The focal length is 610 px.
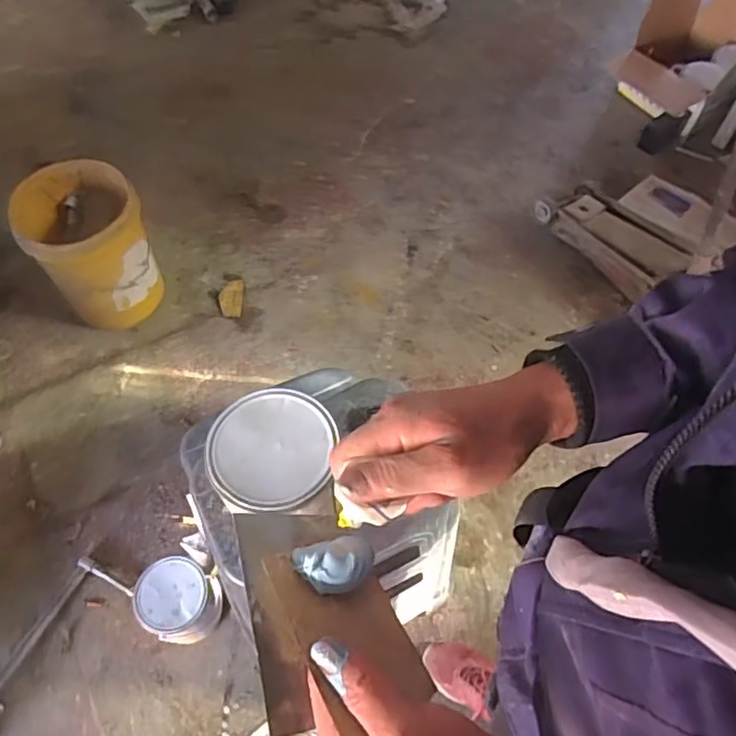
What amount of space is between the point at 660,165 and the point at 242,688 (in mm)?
1985

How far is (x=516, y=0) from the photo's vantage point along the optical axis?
2520 mm

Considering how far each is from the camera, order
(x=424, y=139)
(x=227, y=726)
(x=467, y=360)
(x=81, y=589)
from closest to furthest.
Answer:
(x=227, y=726) < (x=81, y=589) < (x=467, y=360) < (x=424, y=139)

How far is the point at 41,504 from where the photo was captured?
4.800ft

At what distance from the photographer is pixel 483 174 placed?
2.04m

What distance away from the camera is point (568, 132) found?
219.1cm

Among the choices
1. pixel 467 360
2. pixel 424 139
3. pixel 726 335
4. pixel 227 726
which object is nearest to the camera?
pixel 726 335

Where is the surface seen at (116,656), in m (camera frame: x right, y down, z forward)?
(-0.561, 0.644, 1.297)

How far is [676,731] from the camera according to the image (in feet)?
0.70

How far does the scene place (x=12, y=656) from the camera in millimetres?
1276

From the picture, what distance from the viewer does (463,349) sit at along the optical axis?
172.8cm

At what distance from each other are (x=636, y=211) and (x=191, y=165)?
143.7cm

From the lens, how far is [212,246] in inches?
76.71

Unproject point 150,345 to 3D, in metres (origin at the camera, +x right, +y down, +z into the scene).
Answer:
(-0.634, -0.066, 1.740)

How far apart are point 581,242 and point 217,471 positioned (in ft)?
4.86

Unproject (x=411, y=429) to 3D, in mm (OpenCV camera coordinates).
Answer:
(26, 37, 368)

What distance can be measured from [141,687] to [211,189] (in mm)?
1490

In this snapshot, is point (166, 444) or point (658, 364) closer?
point (658, 364)

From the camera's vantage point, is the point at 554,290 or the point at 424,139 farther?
the point at 424,139

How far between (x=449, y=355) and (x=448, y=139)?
0.83 m

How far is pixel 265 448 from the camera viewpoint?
693 millimetres

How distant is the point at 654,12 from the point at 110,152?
1.85m
